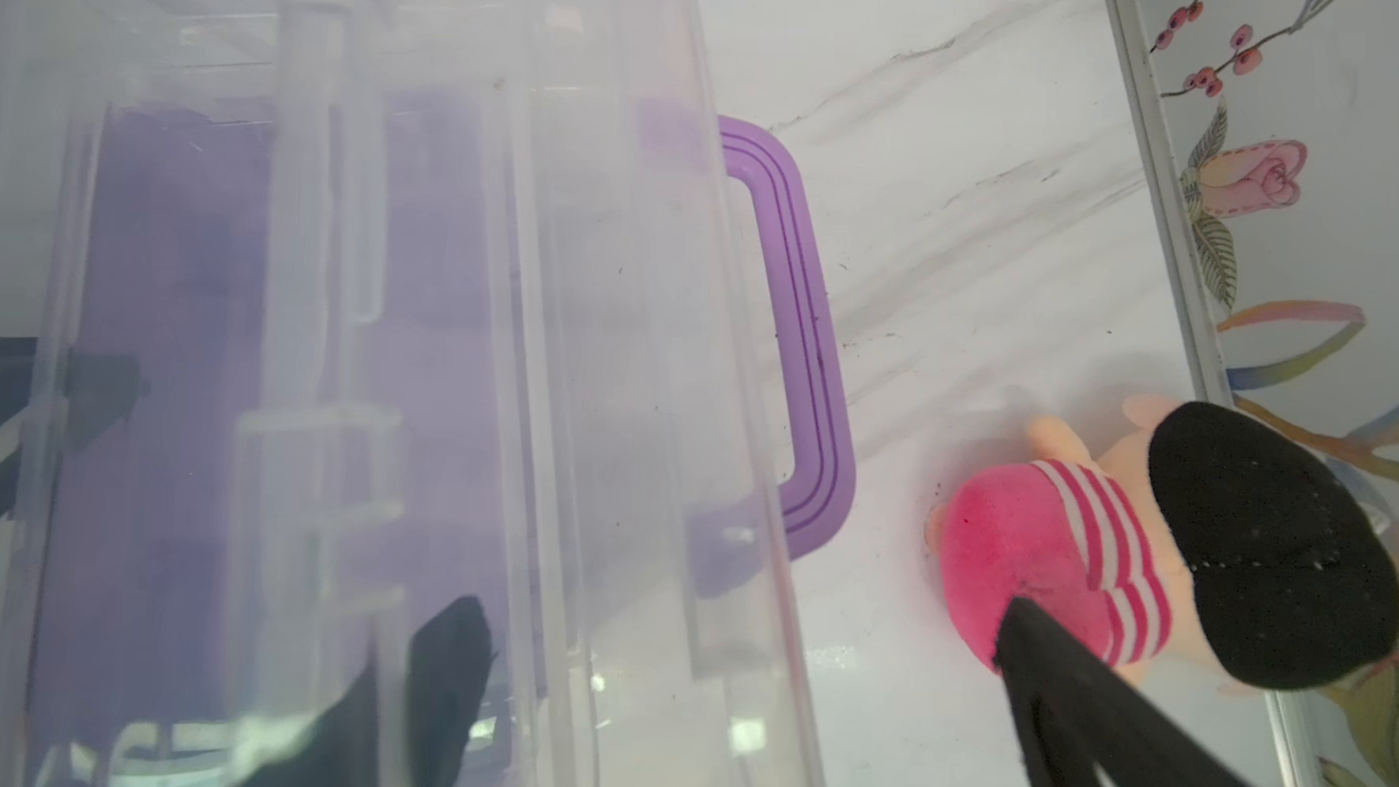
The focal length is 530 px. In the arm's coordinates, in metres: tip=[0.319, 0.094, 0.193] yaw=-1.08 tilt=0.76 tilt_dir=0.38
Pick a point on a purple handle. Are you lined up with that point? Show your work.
Purple handle: at (818, 488)
Where the gripper would land if lowered straight down: (694, 545)
Error right in the picture ≈ 0.039 m
Error up in the picture ≈ 0.024 m
Picture right, in the arm's axes = (cos(yaw), sin(yaw)) = (cos(-1.08), sin(-1.08)) = (0.471, -0.882)
Picture up, in the arm's axes = (-sin(yaw), cos(yaw)) = (0.882, 0.471)
Move = error right · picture right + error up · picture up = 0.039 · (0.471, -0.882) + 0.024 · (0.882, 0.471) = (0.040, -0.023) m
New position = tip + move = (0.319, 0.094) + (0.040, -0.023) = (0.359, 0.071) m
Distance to move = √(0.040² + (-0.023)²) = 0.046 m
Lined up (within 0.02 m)? 0.046 ≥ 0.02, so no
